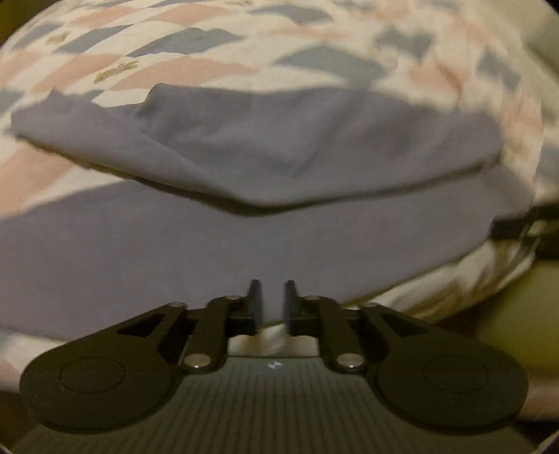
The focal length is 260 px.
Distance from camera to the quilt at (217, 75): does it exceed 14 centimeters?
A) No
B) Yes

B

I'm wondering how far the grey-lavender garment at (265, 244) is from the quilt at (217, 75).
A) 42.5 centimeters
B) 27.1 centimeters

B

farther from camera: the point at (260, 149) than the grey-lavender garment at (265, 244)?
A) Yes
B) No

A

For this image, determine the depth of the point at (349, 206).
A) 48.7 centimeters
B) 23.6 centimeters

B

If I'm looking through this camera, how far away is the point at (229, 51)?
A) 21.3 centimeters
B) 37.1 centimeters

B

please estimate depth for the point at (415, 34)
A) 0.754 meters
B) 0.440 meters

B

